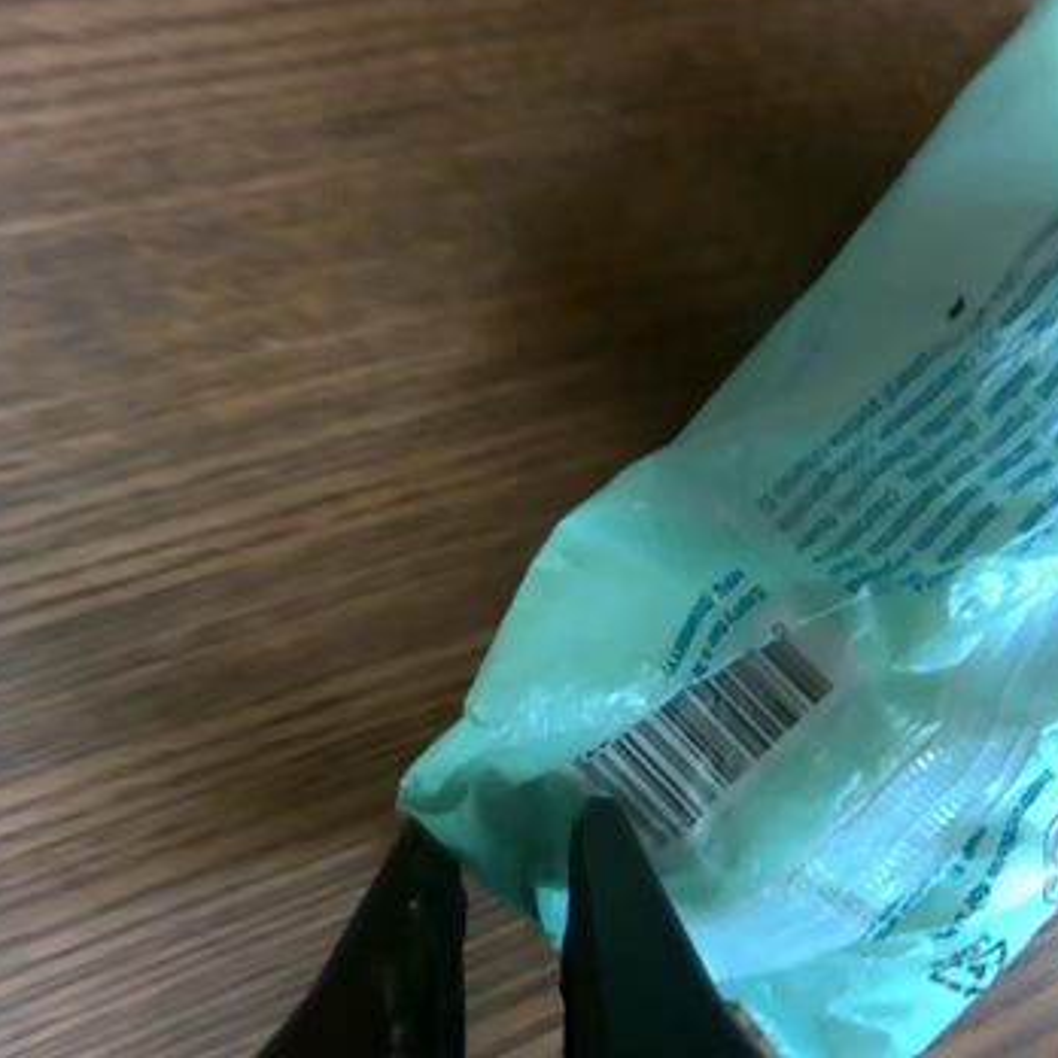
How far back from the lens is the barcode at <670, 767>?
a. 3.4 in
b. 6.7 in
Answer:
a
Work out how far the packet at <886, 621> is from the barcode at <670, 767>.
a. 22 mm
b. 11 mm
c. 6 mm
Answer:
a
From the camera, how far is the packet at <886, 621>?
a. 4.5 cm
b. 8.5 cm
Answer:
b
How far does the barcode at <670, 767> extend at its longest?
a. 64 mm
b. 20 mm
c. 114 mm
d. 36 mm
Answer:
b
